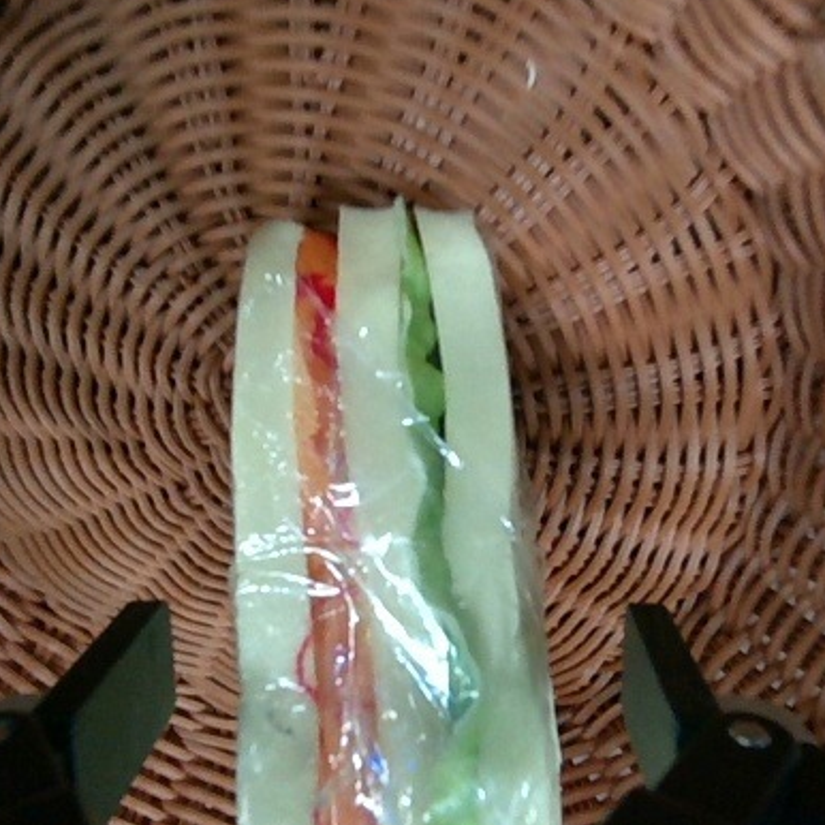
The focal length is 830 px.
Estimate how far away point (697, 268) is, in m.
0.17
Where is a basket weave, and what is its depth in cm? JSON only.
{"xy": [759, 259], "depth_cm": 17.3}
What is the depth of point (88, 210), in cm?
18.7
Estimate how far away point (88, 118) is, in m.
0.18
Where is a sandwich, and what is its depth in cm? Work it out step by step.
Pixel: (385, 561)
Opposite edges: (235, 532), (532, 528)
Size in the image = sqrt((532 - 235)^2 + (532 - 528)^2) = 297 px
True size: about 5.1 cm
Depth = focal length * true size / size in the image = 830 * 5.1 / 297 = 14.3 cm
